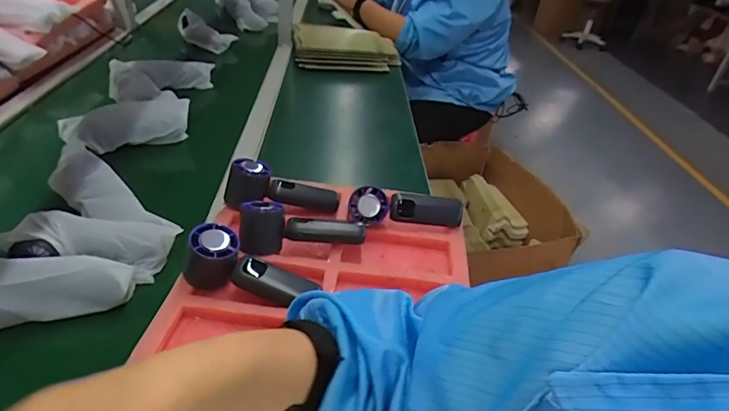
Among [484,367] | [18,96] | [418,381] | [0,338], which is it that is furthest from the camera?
[18,96]

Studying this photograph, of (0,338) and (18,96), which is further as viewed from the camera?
(18,96)

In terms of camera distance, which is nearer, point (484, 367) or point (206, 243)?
point (484, 367)

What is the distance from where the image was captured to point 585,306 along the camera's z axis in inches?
9.27

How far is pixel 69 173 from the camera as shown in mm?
599

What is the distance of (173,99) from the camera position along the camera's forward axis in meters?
0.797

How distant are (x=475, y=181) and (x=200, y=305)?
1.151 metres

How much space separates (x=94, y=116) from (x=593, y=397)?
771 mm

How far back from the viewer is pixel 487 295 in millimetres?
322

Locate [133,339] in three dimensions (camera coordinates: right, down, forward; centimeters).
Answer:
(-27.5, 15.9, 53.8)

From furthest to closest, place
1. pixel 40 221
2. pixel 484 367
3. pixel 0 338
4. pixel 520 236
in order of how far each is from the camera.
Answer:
pixel 520 236 → pixel 40 221 → pixel 0 338 → pixel 484 367

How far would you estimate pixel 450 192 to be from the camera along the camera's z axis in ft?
5.054

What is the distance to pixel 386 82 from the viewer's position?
1089mm

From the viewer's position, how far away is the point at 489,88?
1479mm

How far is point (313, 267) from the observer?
0.541m

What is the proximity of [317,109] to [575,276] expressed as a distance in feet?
3.129

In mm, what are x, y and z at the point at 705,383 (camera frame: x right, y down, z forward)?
(132, 69, 175)

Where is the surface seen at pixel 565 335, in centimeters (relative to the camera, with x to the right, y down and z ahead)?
(10.5, 6.8, 23.5)

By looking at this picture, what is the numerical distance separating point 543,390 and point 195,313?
367 mm

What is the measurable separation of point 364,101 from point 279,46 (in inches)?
12.62

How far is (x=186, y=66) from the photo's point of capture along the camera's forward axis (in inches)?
36.94

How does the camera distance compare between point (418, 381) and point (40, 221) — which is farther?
point (40, 221)

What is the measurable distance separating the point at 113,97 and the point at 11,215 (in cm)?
29.2
